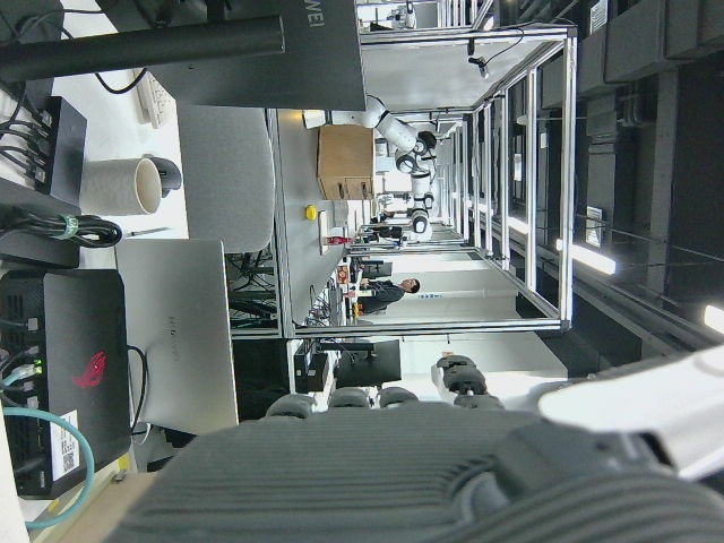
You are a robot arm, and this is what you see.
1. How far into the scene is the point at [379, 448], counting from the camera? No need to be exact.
Seen from the camera, the point at [379, 448] lies at a depth of 94 millimetres.
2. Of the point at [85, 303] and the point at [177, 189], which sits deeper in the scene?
Between the point at [85, 303] and the point at [177, 189], the more distant from the lens is the point at [177, 189].
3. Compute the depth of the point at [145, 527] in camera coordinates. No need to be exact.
The estimated depth of the point at [145, 527] from the camera is 80 millimetres.
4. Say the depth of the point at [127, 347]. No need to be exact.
The photo places the point at [127, 347] at a depth of 776 millimetres.
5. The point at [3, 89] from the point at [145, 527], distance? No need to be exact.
distance from the point at [3, 89] to the point at [145, 527] is roughly 749 millimetres
